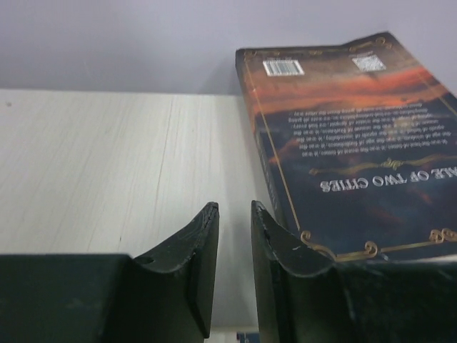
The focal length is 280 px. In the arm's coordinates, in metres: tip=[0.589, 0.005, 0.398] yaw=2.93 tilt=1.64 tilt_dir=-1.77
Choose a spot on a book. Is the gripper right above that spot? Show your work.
Book: at (353, 121)
Spot straight below the gripper: (229, 235)
Offset right in the image ≈ 0.079 m
Offset up in the image ≈ 0.068 m
Image right, in the arm's axes = (cos(yaw), sin(yaw)) = (cos(2.93), sin(2.93)) = (-0.978, 0.210)
Image up, in the arm's axes = (-sin(yaw), cos(yaw)) = (-0.210, -0.978)
Move = offset right × image right + offset up × image up = 0.079 × (-0.978, 0.210) + 0.068 × (-0.210, -0.978) = (-0.092, -0.050) m
Goal = tip + move = (0.589, 0.005) + (-0.092, -0.050) = (0.497, -0.045) m
Length of the move = √((-0.092)² + (-0.050)²) = 0.105 m
Lined up (within 0.02 m)? 0.105 ≥ 0.02, so no
